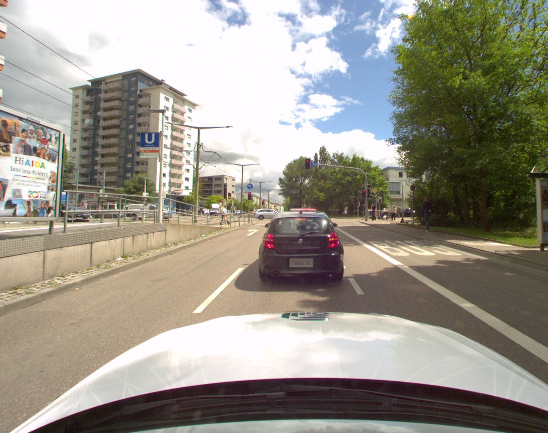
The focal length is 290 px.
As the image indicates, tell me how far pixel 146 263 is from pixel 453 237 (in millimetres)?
11824

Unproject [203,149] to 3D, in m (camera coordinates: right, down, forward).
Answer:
(-6.97, -6.68, 29.73)

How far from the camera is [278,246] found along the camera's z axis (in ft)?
17.9

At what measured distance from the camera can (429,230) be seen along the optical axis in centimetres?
1525

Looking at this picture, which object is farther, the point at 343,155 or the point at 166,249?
the point at 343,155

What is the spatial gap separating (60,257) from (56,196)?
1.21 metres

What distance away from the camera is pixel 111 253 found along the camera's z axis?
25.9 feet

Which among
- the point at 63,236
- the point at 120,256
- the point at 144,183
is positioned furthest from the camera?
the point at 144,183

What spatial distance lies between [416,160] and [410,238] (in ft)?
12.3

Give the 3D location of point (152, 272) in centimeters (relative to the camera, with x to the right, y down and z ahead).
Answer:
(-273, 126, 699)

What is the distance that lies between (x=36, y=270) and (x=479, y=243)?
12348 mm

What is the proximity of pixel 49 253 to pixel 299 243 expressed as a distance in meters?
4.81

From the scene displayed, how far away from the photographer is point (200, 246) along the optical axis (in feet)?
37.9

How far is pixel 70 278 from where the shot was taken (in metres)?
6.14

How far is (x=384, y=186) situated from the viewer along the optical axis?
55138mm

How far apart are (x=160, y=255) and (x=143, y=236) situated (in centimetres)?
82

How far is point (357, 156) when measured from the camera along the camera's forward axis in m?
58.3

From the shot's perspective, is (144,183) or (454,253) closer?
(454,253)

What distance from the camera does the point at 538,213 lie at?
8.29 meters

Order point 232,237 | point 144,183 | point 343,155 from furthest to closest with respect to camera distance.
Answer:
point 343,155 > point 144,183 > point 232,237

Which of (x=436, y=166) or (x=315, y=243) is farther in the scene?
(x=436, y=166)

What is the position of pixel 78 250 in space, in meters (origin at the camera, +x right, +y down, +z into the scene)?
(-4.21, 0.71, 6.81)

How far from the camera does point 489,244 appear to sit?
9421mm
